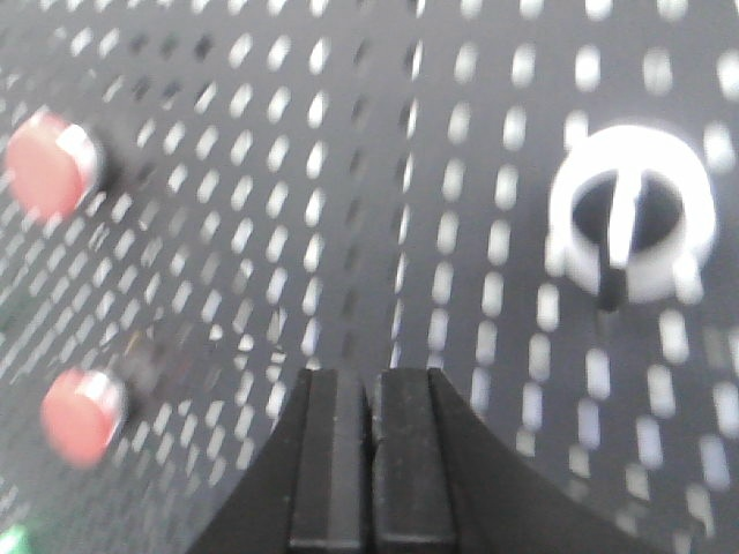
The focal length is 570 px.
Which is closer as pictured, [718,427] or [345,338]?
[718,427]

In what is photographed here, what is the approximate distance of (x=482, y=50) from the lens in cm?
17.0

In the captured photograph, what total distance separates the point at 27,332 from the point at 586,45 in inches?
12.41

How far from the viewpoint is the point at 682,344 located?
0.532ft

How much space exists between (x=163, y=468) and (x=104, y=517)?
0.240 ft

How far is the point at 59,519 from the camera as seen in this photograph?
0.354 metres

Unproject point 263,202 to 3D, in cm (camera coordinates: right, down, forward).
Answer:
(-4.0, -2.2, 21.8)

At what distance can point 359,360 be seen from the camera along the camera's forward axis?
0.214 metres

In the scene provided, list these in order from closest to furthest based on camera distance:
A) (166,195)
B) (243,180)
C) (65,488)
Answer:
(243,180) < (166,195) < (65,488)

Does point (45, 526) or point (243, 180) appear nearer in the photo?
point (243, 180)

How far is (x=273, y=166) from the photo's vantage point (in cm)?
21.2

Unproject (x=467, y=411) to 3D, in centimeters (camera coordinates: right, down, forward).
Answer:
(1.6, 2.5, 9.5)

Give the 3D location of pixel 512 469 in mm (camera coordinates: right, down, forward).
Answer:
(19, 28, 77)

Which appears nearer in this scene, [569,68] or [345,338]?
[569,68]

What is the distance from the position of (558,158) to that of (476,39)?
0.140ft

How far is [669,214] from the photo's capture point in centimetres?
15.6

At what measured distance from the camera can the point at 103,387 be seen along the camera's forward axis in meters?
0.279

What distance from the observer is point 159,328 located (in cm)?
26.5

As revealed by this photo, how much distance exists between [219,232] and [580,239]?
0.452ft

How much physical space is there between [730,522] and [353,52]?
0.182 meters

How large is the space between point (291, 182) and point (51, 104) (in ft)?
0.455

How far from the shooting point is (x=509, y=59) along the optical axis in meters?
0.167

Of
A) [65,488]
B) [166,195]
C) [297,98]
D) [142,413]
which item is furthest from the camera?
[65,488]
